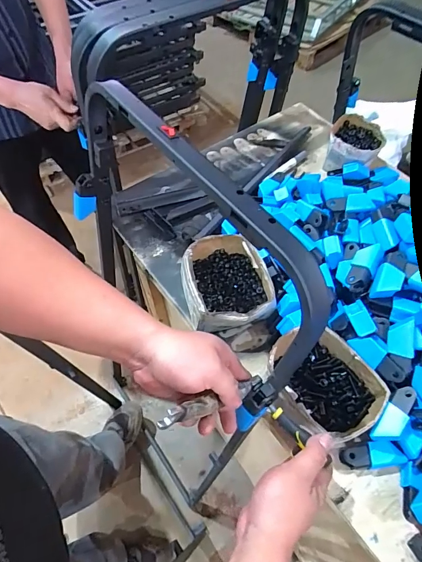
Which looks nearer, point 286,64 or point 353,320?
point 353,320

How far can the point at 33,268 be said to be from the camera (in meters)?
0.32

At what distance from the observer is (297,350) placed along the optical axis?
393mm

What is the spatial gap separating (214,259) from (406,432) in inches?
16.26

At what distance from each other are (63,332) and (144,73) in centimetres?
185.1

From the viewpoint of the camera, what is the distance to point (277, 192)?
0.74 meters

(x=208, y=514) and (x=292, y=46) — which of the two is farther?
(x=208, y=514)

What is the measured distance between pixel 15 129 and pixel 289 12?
74.3 centimetres

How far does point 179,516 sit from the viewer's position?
3.809 feet

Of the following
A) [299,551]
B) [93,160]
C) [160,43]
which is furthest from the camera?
[160,43]

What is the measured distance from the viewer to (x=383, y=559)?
1.596 ft

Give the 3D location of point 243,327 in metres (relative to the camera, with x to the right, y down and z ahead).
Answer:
(0.058, 0.084, 0.652)

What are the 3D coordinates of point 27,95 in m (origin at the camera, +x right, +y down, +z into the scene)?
(-0.371, -0.377, 0.741)

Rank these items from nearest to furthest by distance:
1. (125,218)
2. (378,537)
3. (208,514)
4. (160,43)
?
(378,537) < (125,218) < (208,514) < (160,43)

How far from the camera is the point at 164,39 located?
70.64 inches

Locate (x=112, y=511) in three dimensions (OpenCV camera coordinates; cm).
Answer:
(-31.2, 73.4, 116.4)

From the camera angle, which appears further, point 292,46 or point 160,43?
point 160,43

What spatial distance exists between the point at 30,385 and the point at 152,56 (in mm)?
1604

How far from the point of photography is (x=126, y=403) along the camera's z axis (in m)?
1.25

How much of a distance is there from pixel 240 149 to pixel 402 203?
0.44 metres

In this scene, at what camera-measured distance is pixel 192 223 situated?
761 mm

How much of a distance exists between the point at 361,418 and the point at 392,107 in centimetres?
211.2

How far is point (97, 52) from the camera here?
0.61 metres
